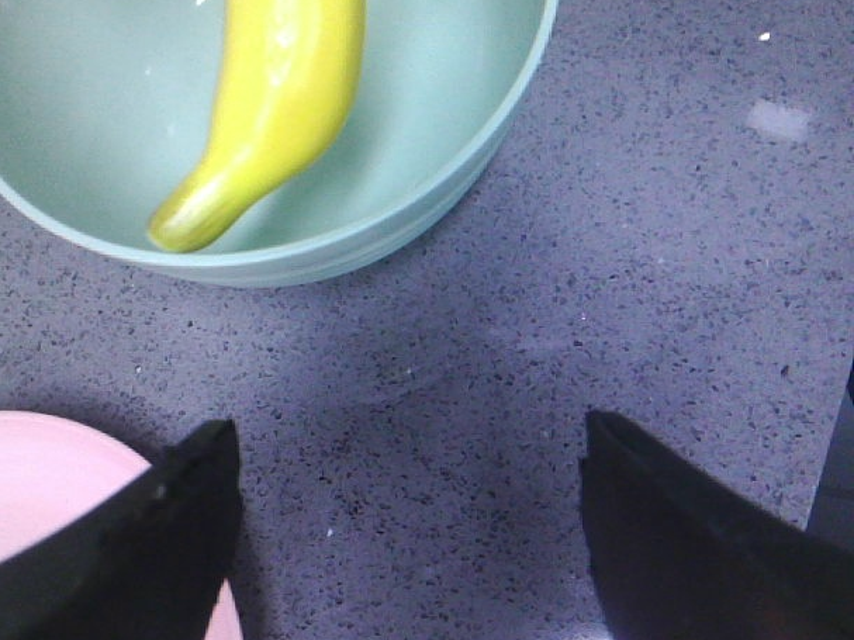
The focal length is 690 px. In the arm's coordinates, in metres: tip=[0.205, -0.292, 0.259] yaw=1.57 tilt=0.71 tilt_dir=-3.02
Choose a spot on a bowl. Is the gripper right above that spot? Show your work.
Bowl: at (86, 86)
Spot straight below the gripper: (430, 525)
Gap right in the picture: about -0.126 m
Gap up in the picture: about 0.151 m
Picture right, in the arm's axes = (cos(yaw), sin(yaw)) = (cos(1.57), sin(1.57)) = (0.001, 1.000)
Picture up, in the arm's axes = (-sin(yaw), cos(yaw)) = (-1.000, 0.001)
Move = gap right * picture right + gap up * picture up = -0.126 * (0.001, 1.000) + 0.151 * (-1.000, 0.001) = (-0.151, -0.126) m
Goal = tip + move = (0.205, -0.292) + (-0.151, -0.126) = (0.054, -0.418) m
Length of the move = sqrt((-0.151)^2 + (-0.126)^2) = 0.197 m
Lined up (within 0.02 m)? 0.197 >= 0.02, so no
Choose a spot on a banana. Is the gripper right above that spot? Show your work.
Banana: at (293, 44)
Spot straight below the gripper: (430, 525)
Gap right in the picture: about -0.038 m
Gap up in the picture: about 0.131 m
Picture right, in the arm's axes = (cos(yaw), sin(yaw)) = (cos(1.57), sin(1.57)) = (0.001, 1.000)
Picture up, in the arm's axes = (-sin(yaw), cos(yaw)) = (-1.000, 0.001)
Move = gap right * picture right + gap up * picture up = -0.038 * (0.001, 1.000) + 0.131 * (-1.000, 0.001) = (-0.131, -0.038) m
Goal = tip + move = (0.205, -0.292) + (-0.131, -0.038) = (0.074, -0.330) m
Length of the move = sqrt((-0.131)^2 + (-0.038)^2) = 0.136 m
Lined up (within 0.02 m)? 0.136 >= 0.02, so no
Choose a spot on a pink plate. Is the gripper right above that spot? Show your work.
Pink plate: at (30, 470)
Spot straight below the gripper: (430, 525)
Gap right in the picture: about -0.145 m
Gap up in the picture: about 0.017 m
Picture right, in the arm's axes = (cos(yaw), sin(yaw)) = (cos(1.57), sin(1.57)) = (0.001, 1.000)
Picture up, in the arm's axes = (-sin(yaw), cos(yaw)) = (-1.000, 0.001)
Move = gap right * picture right + gap up * picture up = -0.145 * (0.001, 1.000) + 0.017 * (-1.000, 0.001) = (-0.017, -0.145) m
Goal = tip + move = (0.205, -0.292) + (-0.017, -0.145) = (0.188, -0.437) m
Length of the move = sqrt((-0.017)^2 + (-0.145)^2) = 0.146 m
Lined up (within 0.02 m)? 0.146 >= 0.02, so no
